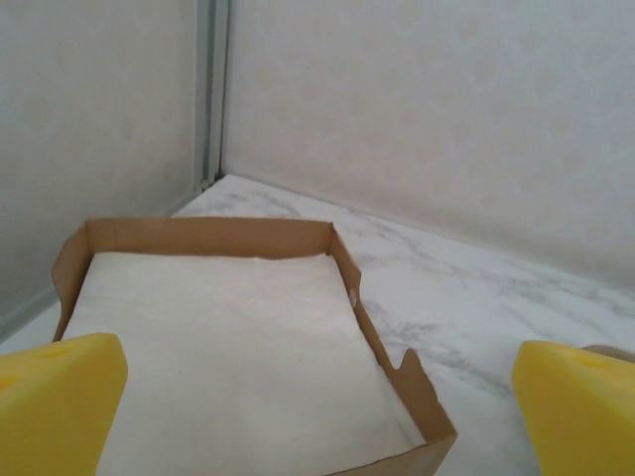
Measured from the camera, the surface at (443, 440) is 187 mm away.
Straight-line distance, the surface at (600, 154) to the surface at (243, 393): 441 mm.
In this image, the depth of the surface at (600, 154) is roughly 419 mm.
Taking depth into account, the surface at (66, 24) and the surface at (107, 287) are 199 mm apart.
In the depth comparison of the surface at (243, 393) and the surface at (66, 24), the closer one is the surface at (243, 393).
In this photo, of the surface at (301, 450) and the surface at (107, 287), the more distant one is the surface at (107, 287).
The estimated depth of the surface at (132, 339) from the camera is 248 mm.
